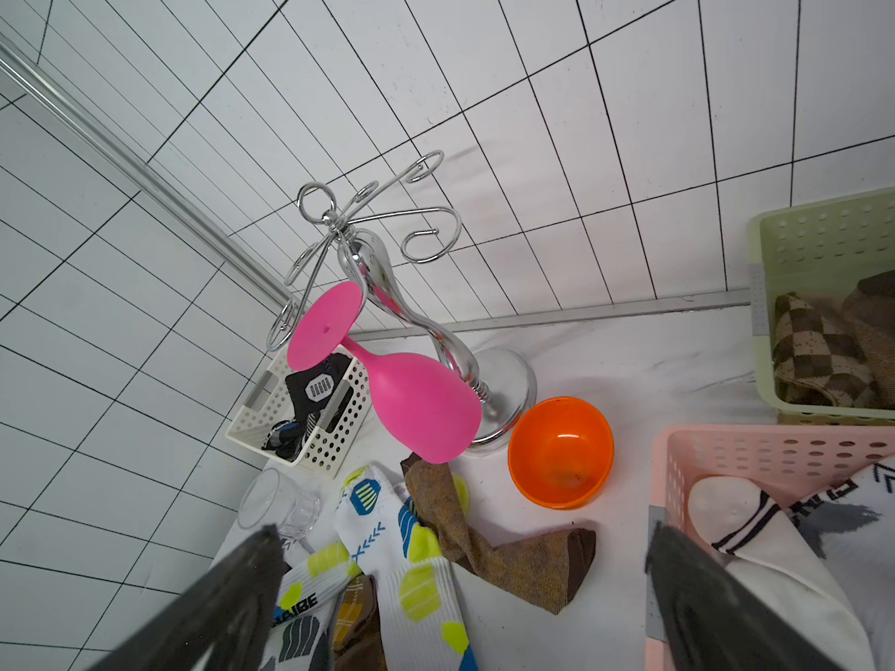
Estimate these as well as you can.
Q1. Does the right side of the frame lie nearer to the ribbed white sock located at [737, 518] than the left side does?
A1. yes

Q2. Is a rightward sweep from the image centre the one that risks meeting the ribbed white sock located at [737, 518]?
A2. yes

